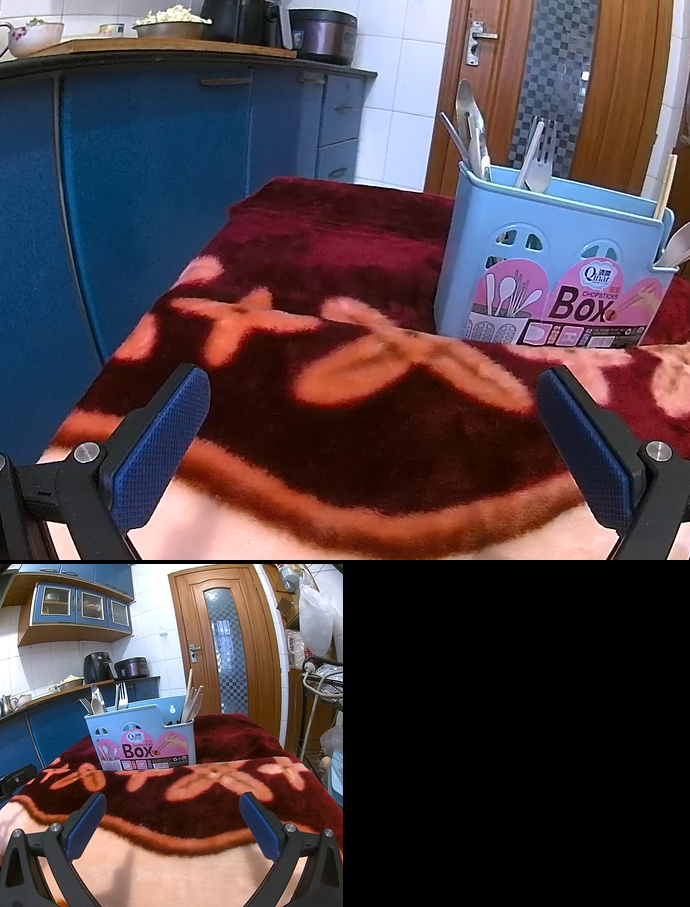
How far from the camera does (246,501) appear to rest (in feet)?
0.47

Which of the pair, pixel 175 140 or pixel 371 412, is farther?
pixel 175 140

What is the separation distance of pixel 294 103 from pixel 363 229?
0.69 m

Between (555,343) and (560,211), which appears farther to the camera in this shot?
(555,343)

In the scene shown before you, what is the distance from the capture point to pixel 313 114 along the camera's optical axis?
1069 millimetres

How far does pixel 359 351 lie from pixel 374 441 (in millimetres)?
69

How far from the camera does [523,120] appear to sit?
1254mm

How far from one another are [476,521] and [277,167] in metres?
0.96

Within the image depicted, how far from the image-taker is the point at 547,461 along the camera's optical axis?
164 mm

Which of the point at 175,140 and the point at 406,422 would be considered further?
the point at 175,140

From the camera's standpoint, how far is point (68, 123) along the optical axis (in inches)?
15.54

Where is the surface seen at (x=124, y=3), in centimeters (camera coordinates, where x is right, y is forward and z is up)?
(-65.5, 76.7, 76.3)

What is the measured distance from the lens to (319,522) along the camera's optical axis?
137 millimetres

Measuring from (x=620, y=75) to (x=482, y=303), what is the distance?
1409mm

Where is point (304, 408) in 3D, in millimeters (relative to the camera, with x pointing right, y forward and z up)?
(-22, 193, -66)

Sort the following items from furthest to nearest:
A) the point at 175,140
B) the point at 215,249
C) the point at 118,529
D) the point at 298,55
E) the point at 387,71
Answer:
the point at 387,71, the point at 298,55, the point at 175,140, the point at 215,249, the point at 118,529

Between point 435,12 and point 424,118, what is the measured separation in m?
0.43

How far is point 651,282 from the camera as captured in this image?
22.6 cm

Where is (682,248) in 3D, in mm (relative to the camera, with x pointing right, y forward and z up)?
(260, 218, 20)

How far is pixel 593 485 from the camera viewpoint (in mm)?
67

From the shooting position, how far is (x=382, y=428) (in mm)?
185

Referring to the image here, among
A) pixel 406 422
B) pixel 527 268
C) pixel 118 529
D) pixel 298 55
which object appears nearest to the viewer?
pixel 118 529

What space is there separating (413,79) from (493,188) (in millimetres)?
1337
